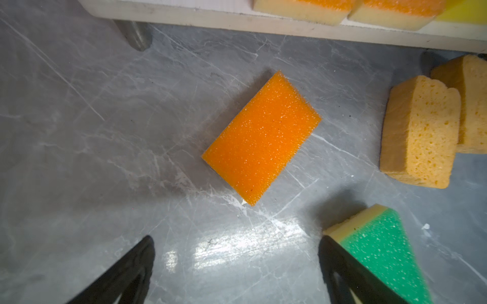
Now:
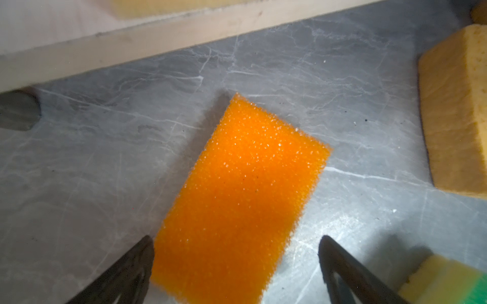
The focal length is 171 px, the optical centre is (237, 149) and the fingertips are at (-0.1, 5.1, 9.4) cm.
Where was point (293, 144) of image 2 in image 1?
[303, 109]
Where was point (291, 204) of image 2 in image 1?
[295, 143]
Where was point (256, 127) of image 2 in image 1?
[286, 94]
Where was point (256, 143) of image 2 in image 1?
[283, 102]
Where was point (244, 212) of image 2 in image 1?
[268, 138]
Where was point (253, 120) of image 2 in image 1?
[285, 89]
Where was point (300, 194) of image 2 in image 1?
[300, 138]
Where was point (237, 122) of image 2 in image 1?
[276, 87]
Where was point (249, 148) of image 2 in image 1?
[279, 104]
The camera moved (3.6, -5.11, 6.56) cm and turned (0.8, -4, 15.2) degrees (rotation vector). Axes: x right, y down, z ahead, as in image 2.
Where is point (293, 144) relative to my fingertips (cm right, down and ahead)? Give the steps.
In image 1: (303, 109)
Lens distortion: small
Without the rotation = (303, 109) rotated by (-0.8, 4, -15.2) degrees = (304, 93)
Shift in y = 93 − 144 = -51 px
Pixels from centre = 93 − 149 = -56 px
Depth = (focal length × move down − pixels from centre × move ahead) ÷ shift = (171 × (-5.11) − (-56) × 6.56) ÷ (-51) = (-873.81 − (-367.36)) ÷ (-51) = -506.45 ÷ (-51) = 9.9 cm
Right of the camera = (x − centre x) × depth ÷ focal length = (293 − 237) × 9.9 ÷ 171 = 3.2 cm
Down from the camera = (y − centre y) × depth ÷ focal length = (144 − 149) × 9.9 ÷ 171 = -0.3 cm
Offset = (right, down, depth) − fingertips = (3.2, -0.3, 9.9) − (-0.1, 5.1, 9.4) = (3.3, -5.4, 0.5) cm
Would the fingertips close on that exact spot? no
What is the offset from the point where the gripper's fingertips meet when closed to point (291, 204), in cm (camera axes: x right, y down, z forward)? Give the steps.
In image 1: (295, 143)
Lens distortion: small
Without the rotation = (295, 143) rotated by (-0.8, 4, -15.2) degrees = (305, 128)
Shift in y = 128 − 204 = -76 px
Pixels from centre = 128 − 149 = -21 px
Depth = (focal length × move down − pixels from centre × move ahead) ÷ shift = (171 × (-5.11) − (-21) × 6.56) ÷ (-76) = (-873.81 − (-137.76)) ÷ (-76) = -736.05 ÷ (-76) = 9.7 cm
Right of the camera = (x − centre x) × depth ÷ focal length = (291 − 237) × 9.7 ÷ 171 = 3.1 cm
Down from the camera = (y − centre y) × depth ÷ focal length = (204 − 149) × 9.7 ÷ 171 = 3.1 cm
Offset = (right, down, depth) − fingertips = (3.1, 3.1, 9.7) − (-0.1, 5.1, 9.4) = (3.2, -2.0, 0.3) cm
Would the fingertips close on that exact spot? maybe
